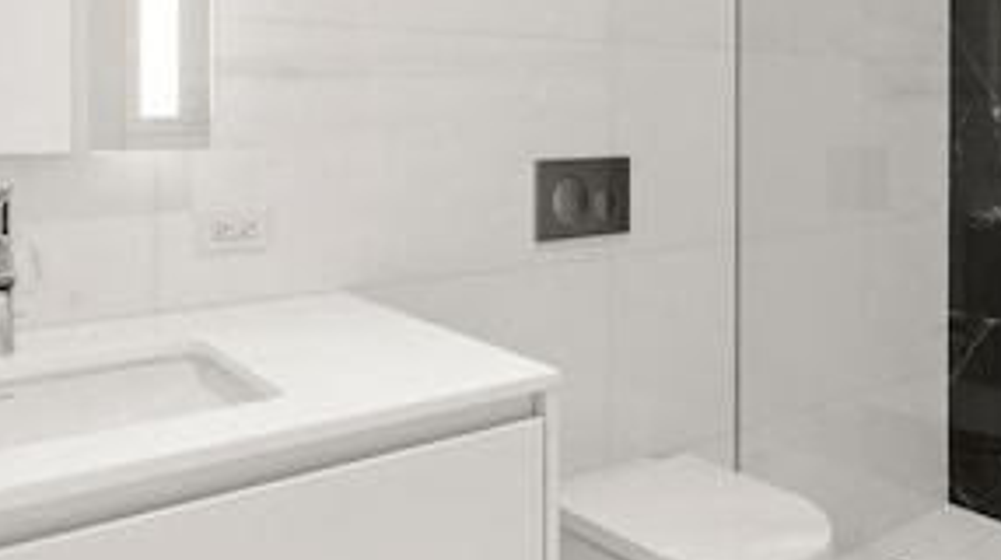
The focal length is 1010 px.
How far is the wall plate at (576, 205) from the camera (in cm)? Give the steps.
Edges: (533, 200), (630, 200)
True size ~ 18.1 cm
Size in the image = 630 - 533 = 97 px
Distance from the camera = focal length * true size / size in the image = 1010 * 18.1 / 97 = 188.5 cm
